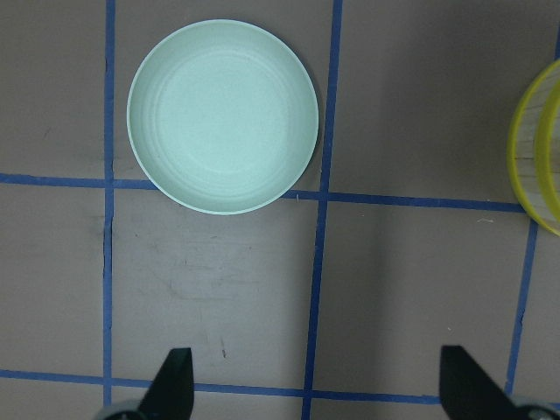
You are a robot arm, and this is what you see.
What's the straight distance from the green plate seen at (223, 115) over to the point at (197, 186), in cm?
approximately 8.3 centimetres

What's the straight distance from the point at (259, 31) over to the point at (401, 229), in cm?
approximately 26.4 centimetres

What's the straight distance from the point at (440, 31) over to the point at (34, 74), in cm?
approximately 44.4 centimetres

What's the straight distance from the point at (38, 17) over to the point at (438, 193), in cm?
approximately 47.9 centimetres

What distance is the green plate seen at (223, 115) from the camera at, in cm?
approximately 44.3 centimetres

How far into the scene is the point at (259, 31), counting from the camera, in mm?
approximately 414 millimetres

